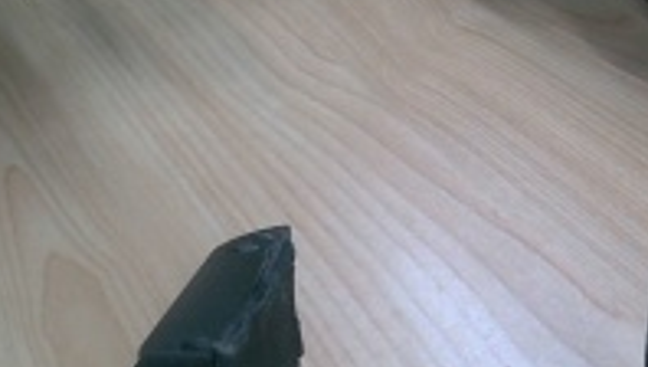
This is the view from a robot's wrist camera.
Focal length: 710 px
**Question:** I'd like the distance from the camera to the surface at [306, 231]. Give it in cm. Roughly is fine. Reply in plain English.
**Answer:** From the viewpoint of this photo, the surface at [306, 231] is 24cm away.

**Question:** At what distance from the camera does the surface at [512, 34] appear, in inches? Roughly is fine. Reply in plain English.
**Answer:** Relative to the camera, the surface at [512, 34] sits at a depth of 11in.

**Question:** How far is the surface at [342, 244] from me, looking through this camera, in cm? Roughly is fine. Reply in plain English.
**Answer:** The distance between the lens and the surface at [342, 244] is 23cm.

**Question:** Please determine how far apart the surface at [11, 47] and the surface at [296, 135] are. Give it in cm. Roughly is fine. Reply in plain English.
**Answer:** Straight-line distance, the surface at [11, 47] to the surface at [296, 135]: 18cm.

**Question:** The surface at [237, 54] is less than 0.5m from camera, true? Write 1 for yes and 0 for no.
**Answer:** 1

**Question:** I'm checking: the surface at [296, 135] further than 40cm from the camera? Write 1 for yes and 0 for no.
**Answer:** 0

